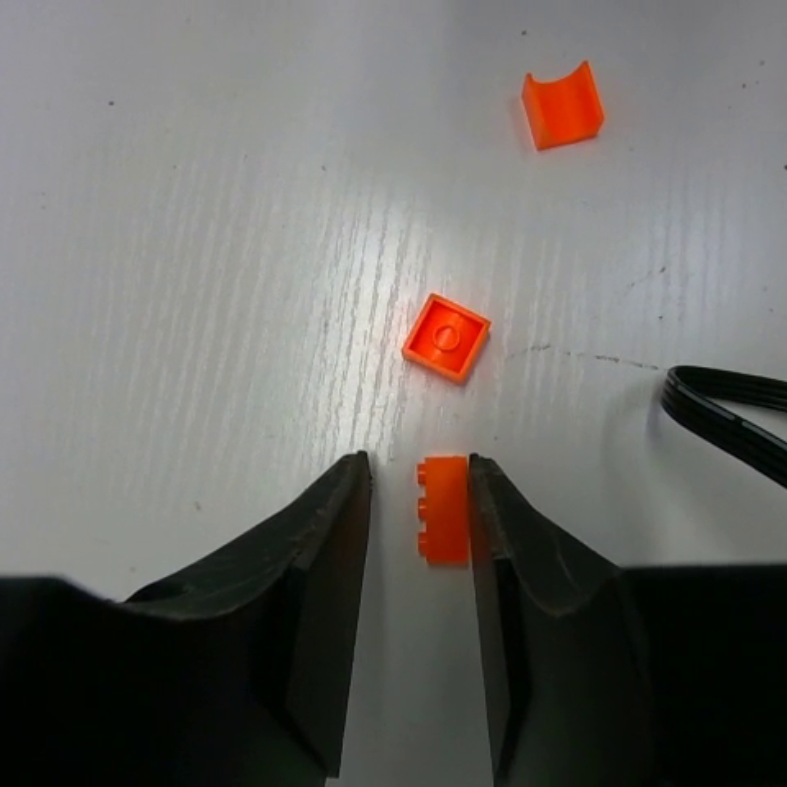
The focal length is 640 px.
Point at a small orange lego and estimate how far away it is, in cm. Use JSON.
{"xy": [564, 113], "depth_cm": 15.8}
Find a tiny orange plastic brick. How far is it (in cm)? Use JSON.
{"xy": [441, 474], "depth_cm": 15.0}
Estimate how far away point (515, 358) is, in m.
0.15
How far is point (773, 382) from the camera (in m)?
0.15
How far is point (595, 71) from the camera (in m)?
0.16
